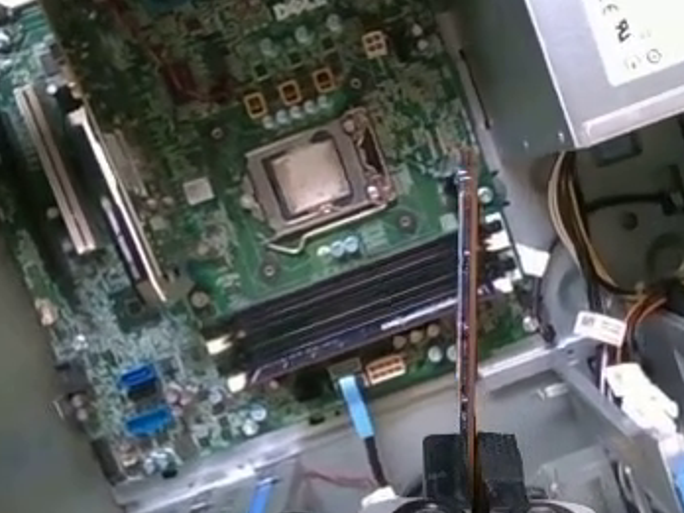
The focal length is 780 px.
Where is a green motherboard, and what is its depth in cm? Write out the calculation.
Pixel: (274, 111)
Opposite edges: (11, 247), (463, 99)
Size in the image = √((463 − 11)² + (247 − 99)²) = 476 px
Real size ≈ 24.4 cm
Distance = focal length × real size ÷ size in the image = 780 × 24.4 ÷ 476 = 40.0 cm
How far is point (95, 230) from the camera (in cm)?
38.9
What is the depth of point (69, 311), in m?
0.399
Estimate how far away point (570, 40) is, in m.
0.259
